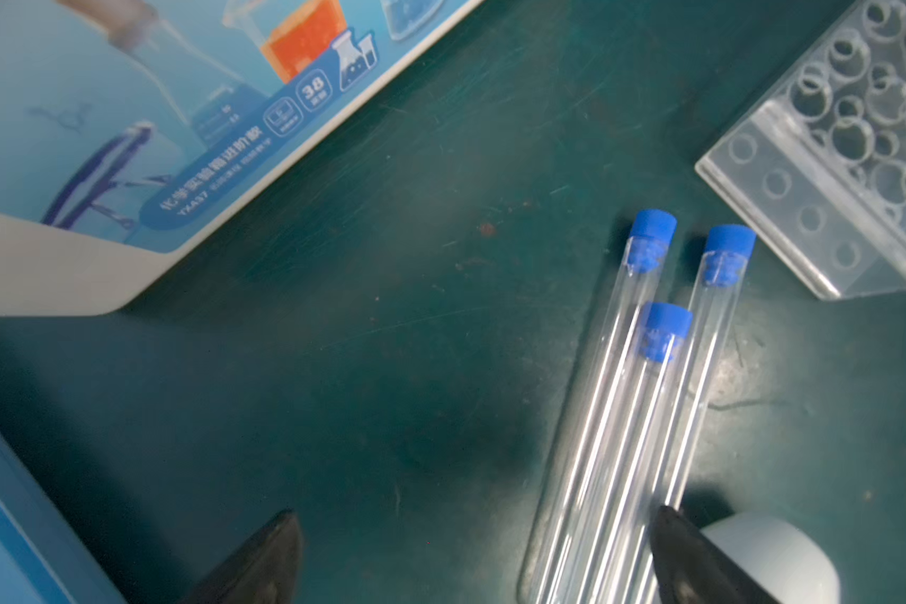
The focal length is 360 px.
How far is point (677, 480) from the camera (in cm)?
14.0
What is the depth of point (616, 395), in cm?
14.2
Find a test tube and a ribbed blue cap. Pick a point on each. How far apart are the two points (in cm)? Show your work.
Test tube: pixel (581, 439), depth ≈ 14.1 cm
Ribbed blue cap: pixel (669, 320), depth ≈ 13.3 cm
Offset across the image ≈ 5.3 cm
Depth offset = 14.1 - 13.3 = 0.8 cm
Total distance = √(offset across the image² + depth offset²) = √(5.3² + 0.8²) = 5.4 cm
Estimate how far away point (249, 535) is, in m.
0.14
